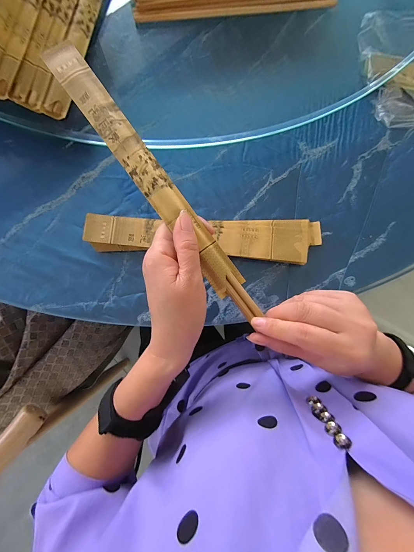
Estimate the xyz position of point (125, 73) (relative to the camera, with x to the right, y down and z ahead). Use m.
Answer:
(-0.100, -0.246, 0.323)

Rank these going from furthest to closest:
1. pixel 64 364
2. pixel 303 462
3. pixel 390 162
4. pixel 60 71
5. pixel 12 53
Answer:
pixel 64 364 → pixel 390 162 → pixel 12 53 → pixel 60 71 → pixel 303 462

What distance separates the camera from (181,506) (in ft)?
0.618

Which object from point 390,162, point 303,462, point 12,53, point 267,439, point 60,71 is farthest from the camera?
point 390,162

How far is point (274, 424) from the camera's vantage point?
0.727ft

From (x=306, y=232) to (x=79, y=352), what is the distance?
1.580 feet

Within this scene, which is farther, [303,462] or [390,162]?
[390,162]

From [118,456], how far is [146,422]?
0.050 metres

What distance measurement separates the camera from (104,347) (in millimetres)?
604

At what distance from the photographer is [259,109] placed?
14.27 inches

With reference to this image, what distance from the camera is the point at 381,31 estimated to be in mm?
368

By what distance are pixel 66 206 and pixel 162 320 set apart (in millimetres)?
220

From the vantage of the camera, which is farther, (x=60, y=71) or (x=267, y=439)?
(x=60, y=71)

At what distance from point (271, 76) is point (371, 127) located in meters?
0.155

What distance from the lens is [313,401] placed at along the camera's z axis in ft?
0.802

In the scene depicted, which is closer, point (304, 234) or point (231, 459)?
point (231, 459)

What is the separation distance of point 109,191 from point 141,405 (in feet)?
0.831

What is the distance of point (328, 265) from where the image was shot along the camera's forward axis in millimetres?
337

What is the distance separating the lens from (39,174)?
34.9cm

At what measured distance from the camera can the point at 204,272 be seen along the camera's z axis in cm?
23.6

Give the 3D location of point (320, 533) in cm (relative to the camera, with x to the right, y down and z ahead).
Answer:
(6.0, 13.5, 14.0)

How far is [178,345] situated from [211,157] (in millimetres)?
252

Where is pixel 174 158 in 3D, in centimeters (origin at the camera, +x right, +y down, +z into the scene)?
(-4.2, -15.3, 34.5)
